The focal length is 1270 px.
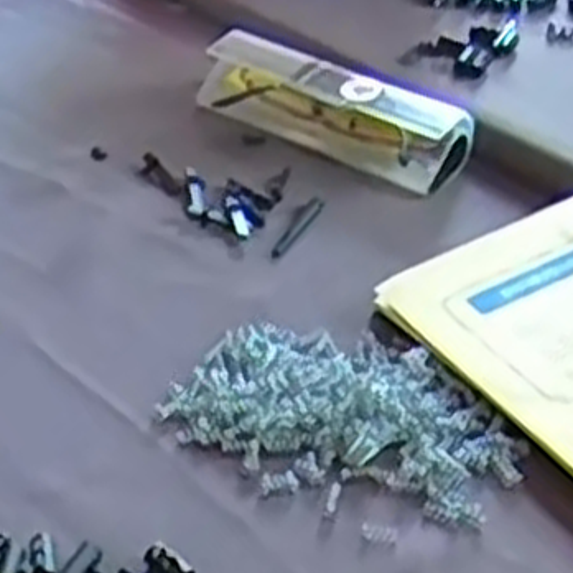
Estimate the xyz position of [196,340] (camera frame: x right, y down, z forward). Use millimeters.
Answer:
(-40, 24, 563)

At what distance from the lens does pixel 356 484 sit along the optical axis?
0.49m

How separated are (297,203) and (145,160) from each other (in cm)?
8.9

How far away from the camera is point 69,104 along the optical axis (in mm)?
721

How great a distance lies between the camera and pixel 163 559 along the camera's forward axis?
450 millimetres

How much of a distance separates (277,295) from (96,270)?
0.09 meters

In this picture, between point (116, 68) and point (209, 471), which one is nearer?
point (209, 471)

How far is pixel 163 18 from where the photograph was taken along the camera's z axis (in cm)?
81.9

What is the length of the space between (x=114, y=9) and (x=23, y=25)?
61 millimetres

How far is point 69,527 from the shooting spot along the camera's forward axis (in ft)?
1.53

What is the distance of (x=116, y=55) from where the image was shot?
0.78 m

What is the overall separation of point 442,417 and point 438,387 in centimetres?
1.7

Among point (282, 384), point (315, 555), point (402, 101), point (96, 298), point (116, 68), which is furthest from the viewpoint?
point (116, 68)

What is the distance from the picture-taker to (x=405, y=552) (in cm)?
46.0

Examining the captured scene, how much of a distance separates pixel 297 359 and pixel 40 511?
5.08 inches

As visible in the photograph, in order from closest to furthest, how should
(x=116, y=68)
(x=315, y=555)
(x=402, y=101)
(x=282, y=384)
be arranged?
(x=315, y=555), (x=282, y=384), (x=402, y=101), (x=116, y=68)

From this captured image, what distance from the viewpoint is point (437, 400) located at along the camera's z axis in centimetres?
52.1

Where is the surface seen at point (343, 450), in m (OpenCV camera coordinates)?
(0.022, 0.064, 0.499)

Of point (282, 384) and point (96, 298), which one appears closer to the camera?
point (282, 384)

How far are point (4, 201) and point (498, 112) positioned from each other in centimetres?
27.2

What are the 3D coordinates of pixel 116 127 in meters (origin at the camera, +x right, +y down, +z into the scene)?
(-0.096, -0.089, 0.705)

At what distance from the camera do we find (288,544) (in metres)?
0.47

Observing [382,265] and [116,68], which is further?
[116,68]
